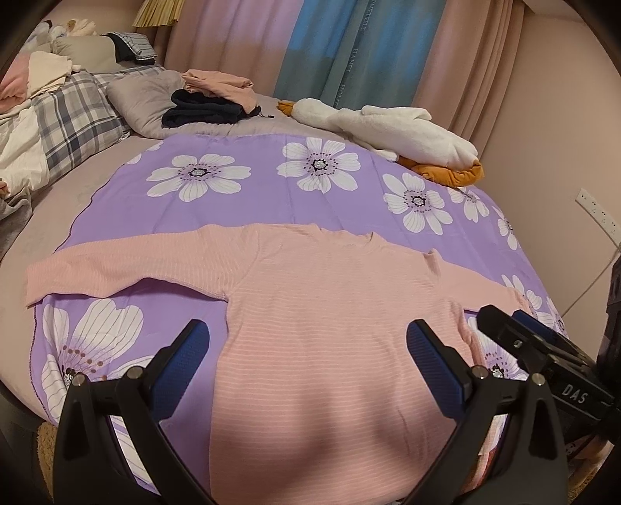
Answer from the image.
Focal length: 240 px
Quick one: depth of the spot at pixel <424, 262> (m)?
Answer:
0.442 m.
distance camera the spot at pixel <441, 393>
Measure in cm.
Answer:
Its depth is about 7.0 cm.
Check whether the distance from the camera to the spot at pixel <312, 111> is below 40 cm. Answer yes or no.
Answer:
no
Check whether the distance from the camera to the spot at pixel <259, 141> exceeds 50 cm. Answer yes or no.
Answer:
yes
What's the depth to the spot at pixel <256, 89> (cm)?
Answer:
Its depth is about 115.0 cm.
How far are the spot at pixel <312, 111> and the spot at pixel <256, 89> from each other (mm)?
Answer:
Roughly 607 mm in a straight line.
